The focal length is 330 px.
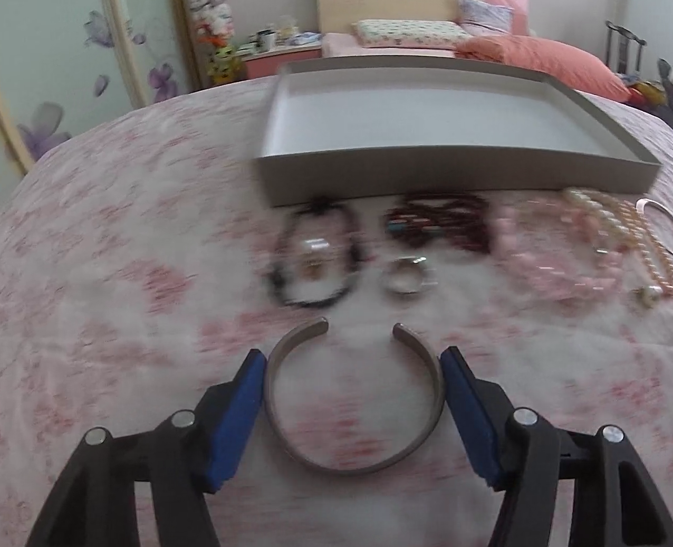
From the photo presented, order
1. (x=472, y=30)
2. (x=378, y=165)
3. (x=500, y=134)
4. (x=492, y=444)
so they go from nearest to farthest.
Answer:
1. (x=492, y=444)
2. (x=378, y=165)
3. (x=500, y=134)
4. (x=472, y=30)

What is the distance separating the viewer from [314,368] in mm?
124

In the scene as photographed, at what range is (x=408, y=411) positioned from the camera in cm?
11.0

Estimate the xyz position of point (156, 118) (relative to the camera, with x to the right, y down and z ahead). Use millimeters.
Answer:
(-220, -186, 317)

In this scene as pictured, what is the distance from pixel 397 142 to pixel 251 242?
0.130 meters

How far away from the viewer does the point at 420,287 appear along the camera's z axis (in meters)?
0.143

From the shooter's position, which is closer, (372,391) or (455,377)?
(455,377)

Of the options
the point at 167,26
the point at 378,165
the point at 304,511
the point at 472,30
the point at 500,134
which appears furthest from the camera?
the point at 472,30

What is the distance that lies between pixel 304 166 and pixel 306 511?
6.16 inches

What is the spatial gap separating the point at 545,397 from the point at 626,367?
5.4cm

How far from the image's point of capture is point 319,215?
6.99 inches

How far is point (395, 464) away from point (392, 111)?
0.860 ft

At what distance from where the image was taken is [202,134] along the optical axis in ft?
0.869

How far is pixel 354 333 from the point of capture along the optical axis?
0.433 ft

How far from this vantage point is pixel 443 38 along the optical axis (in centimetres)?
136.7

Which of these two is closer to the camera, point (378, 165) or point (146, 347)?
point (146, 347)

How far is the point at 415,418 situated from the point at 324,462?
0.121 ft

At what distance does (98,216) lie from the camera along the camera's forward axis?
20.4 cm

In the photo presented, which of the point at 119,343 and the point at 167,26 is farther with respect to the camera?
the point at 167,26

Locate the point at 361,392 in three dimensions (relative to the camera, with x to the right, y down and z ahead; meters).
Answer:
(0.009, 0.045, 0.116)

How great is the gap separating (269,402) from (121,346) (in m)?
0.086

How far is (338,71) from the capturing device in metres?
0.295

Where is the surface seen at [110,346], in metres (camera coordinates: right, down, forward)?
(-0.116, 0.037, 0.133)
